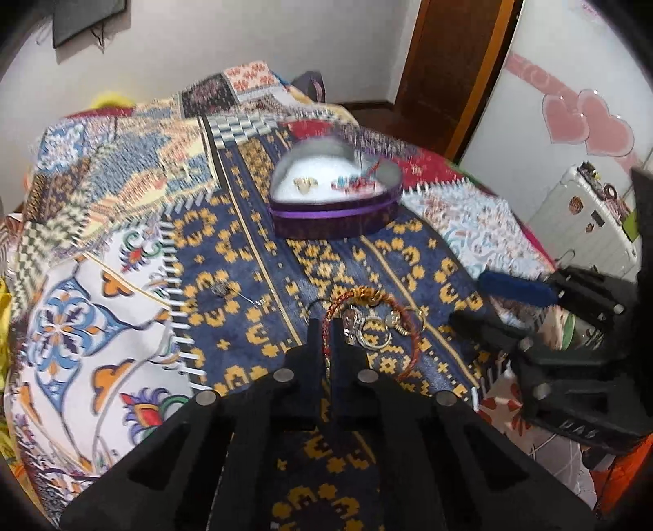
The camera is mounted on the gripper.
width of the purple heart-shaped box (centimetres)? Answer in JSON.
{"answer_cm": 9.1}
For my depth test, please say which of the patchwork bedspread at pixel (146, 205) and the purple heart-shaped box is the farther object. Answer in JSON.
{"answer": "patchwork bedspread"}
